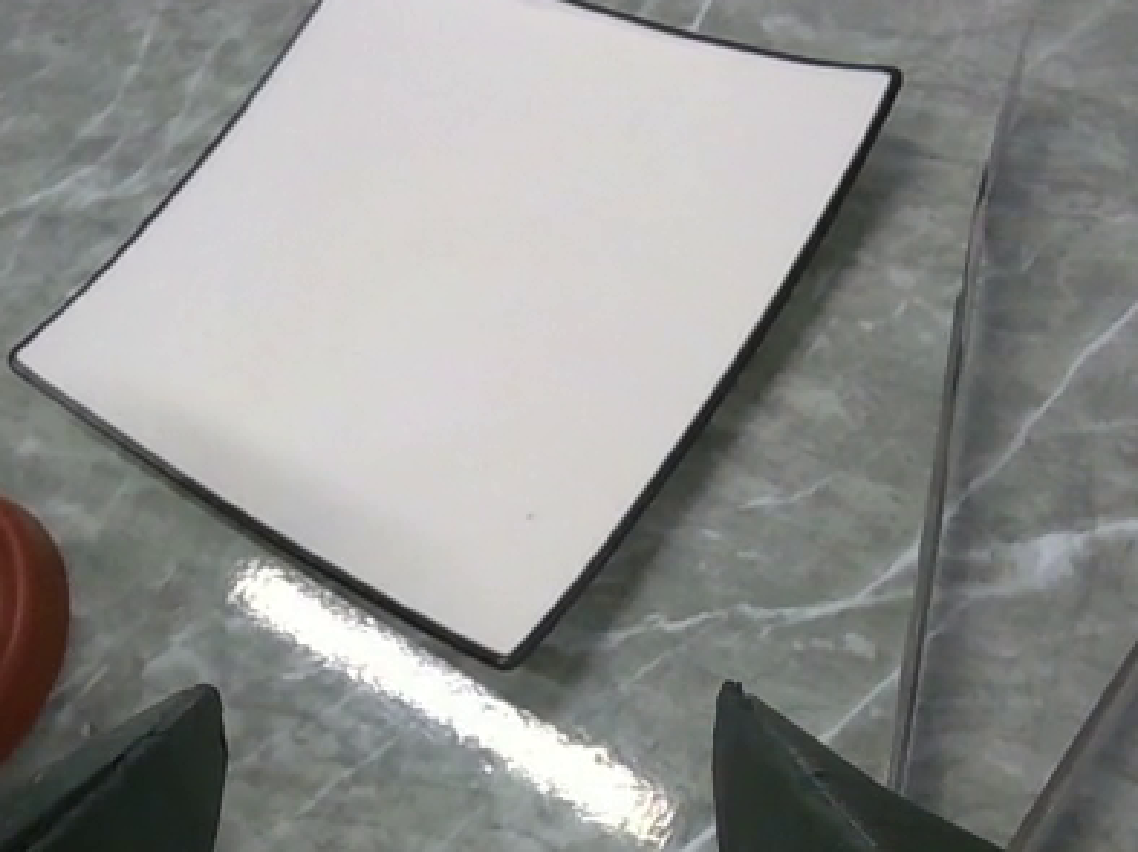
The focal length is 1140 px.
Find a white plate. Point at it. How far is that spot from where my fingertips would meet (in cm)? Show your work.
Where the fingertips would meet: at (460, 721), depth ~ 14.9 cm
White plate: at (437, 310), depth ~ 35.9 cm
Forward = object depth - fingertip depth = 35.9 - 14.9 = 21.0 cm
Right of the fingertips ~ -1.5 cm
Down from the fingertips ~ -10.3 cm
Total distance = sqrt(forward**2 + right**2 + down**2) = sqrt(21.0**2 + (-1.5)**2 + (-10.3)**2) = 23.4 cm
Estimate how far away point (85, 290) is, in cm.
39.0
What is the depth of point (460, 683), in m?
0.326
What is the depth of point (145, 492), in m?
0.379
